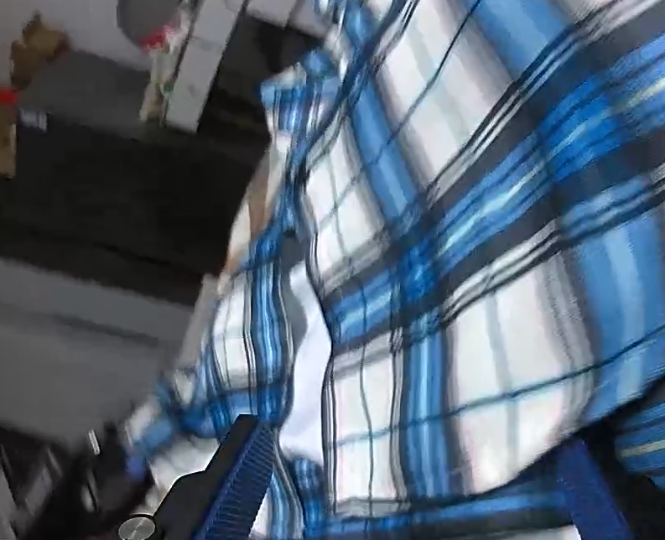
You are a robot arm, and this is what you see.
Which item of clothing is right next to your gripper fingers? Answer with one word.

Shirt

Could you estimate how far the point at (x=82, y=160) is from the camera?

roughly 1970 millimetres

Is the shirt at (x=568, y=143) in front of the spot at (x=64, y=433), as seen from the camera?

yes

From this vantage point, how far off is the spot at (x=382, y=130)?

roughly 191 millimetres

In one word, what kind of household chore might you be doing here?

Laundry

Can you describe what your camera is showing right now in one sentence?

A blue, white and black plaid shirt fills much of a tilted, blurry view, with dark gripper fingers at the bottom edge and a dim, cluttered room behind.

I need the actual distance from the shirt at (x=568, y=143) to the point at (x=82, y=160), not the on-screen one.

roughly 2214 millimetres

